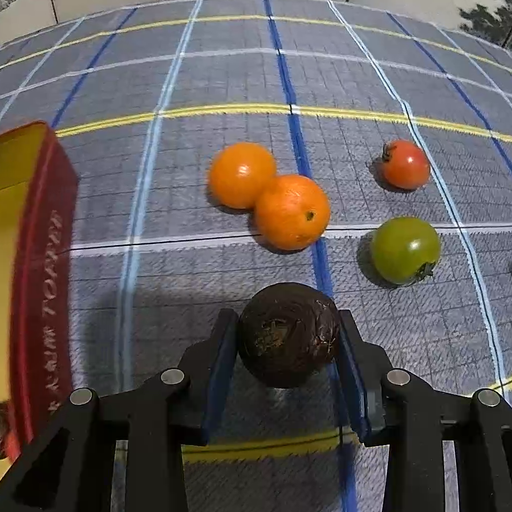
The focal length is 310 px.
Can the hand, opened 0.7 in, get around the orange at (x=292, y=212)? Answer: no
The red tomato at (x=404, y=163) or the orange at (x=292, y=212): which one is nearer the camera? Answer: the orange
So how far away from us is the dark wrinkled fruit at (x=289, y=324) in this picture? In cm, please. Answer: 10.2 cm
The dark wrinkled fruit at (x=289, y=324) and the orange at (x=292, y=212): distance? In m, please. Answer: 0.060 m
